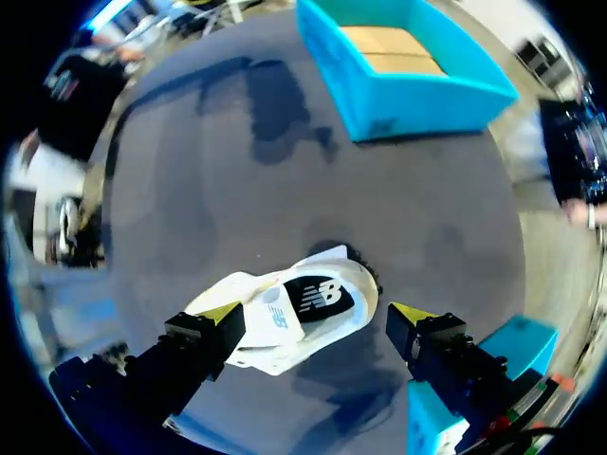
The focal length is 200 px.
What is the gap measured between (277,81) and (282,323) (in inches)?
15.33

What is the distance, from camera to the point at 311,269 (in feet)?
0.612

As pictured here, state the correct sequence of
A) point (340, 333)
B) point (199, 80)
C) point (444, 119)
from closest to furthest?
point (340, 333) < point (444, 119) < point (199, 80)

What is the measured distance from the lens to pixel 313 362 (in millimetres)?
261

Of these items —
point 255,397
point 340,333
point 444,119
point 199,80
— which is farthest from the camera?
point 199,80

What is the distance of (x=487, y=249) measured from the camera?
0.848ft

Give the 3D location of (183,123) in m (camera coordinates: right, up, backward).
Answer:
(-0.272, 0.223, -0.295)

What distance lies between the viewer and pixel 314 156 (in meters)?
0.278

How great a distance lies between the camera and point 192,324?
6.2 centimetres

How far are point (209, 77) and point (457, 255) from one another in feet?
2.012

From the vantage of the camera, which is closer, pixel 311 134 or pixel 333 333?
pixel 333 333

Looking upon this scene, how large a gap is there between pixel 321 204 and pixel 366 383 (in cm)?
30.0

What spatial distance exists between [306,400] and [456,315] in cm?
29.5

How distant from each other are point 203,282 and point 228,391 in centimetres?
22.4

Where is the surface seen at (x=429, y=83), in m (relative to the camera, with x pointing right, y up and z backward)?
(0.120, 0.159, -0.143)

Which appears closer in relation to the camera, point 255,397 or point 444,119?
point 444,119

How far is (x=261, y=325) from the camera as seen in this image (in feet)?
0.599

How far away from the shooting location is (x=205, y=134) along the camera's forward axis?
0.949 ft

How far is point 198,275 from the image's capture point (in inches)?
10.85

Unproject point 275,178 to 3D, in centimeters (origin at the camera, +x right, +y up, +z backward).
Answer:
(-6.0, 7.9, -27.9)

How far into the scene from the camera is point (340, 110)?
0.885ft

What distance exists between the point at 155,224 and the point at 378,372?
47.3 cm

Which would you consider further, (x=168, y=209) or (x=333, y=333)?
(x=168, y=209)
